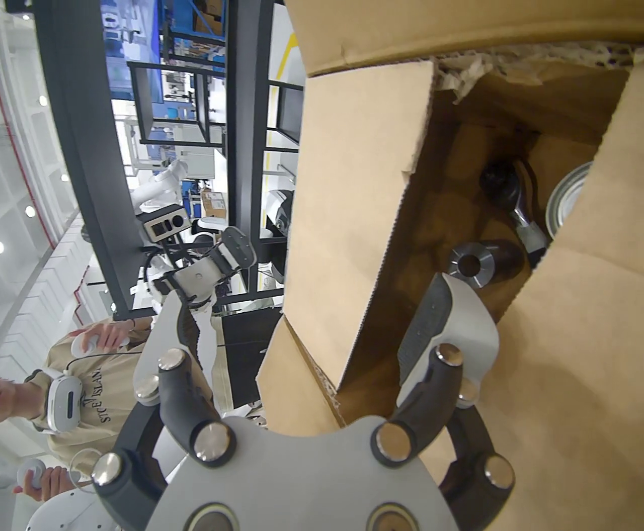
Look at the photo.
[request] With fingers that open to 50 millimetres, is the metal cylinder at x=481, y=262 too wide for the gripper to close around it?
[reply] No
[request] Would getting the box at x=385, y=137 to the metal cylinder involve moving it closer to the camera or farther from the camera?
[reply] Farther
[request] Toward the metal cylinder, does the box at x=385, y=137 need to move up or down in the image?
[reply] Down
